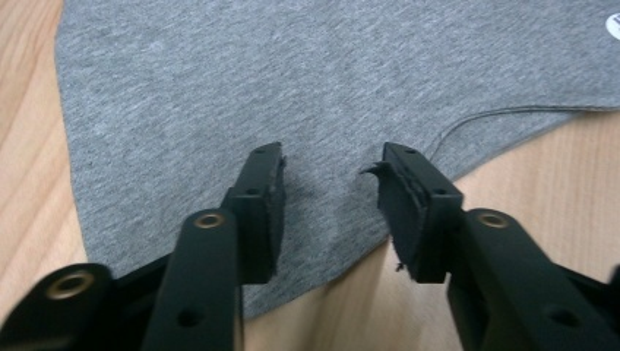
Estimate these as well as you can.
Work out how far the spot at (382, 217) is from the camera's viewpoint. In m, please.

0.102 metres

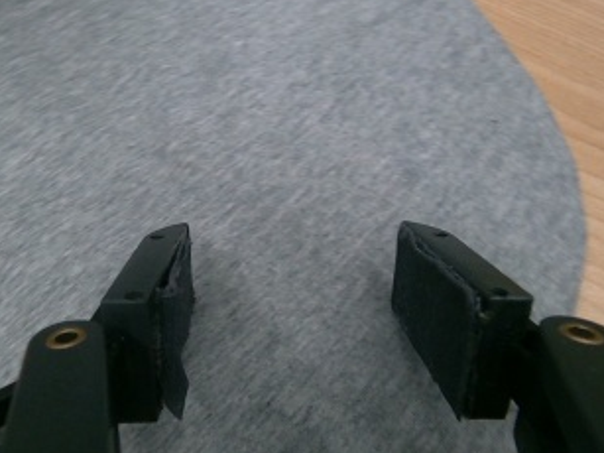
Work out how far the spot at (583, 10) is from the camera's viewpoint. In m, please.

0.172 metres

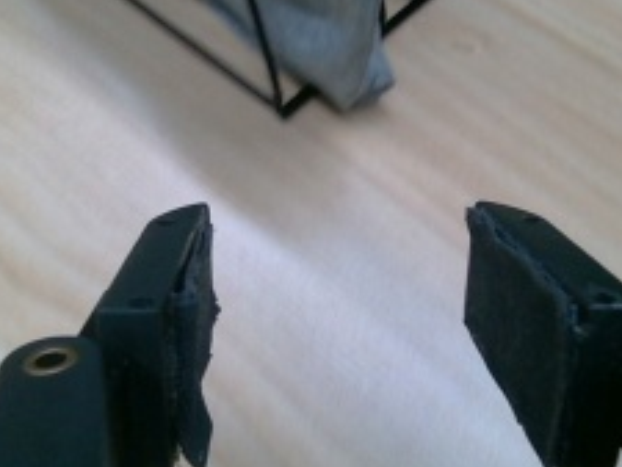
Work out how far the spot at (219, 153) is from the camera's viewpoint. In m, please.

0.213 metres

